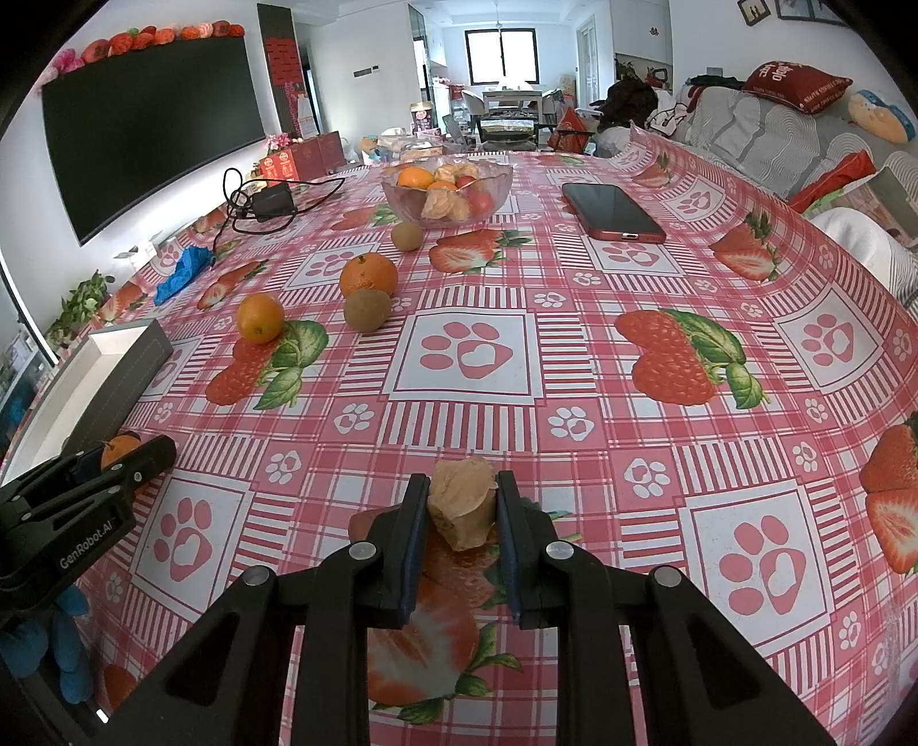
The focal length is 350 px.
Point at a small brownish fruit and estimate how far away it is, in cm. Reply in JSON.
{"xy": [368, 309], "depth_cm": 19.0}
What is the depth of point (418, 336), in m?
0.194
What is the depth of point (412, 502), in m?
0.095
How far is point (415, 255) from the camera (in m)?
0.270
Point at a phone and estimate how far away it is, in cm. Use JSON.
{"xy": [610, 216], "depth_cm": 28.5}
